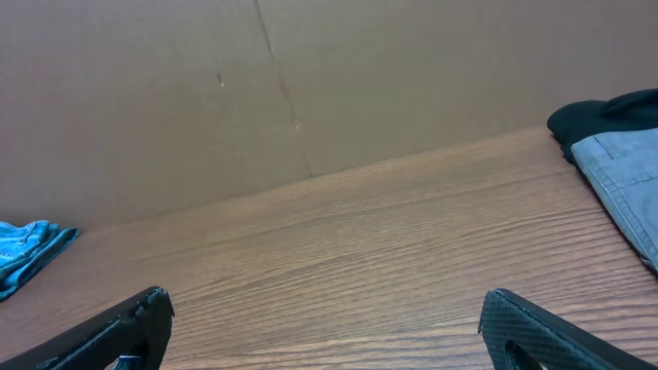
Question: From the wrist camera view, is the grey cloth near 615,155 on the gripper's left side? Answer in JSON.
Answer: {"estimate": false}

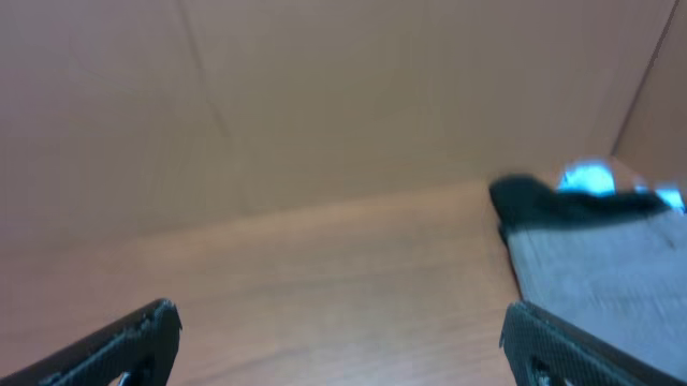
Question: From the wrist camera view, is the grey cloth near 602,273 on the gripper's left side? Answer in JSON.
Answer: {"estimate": false}

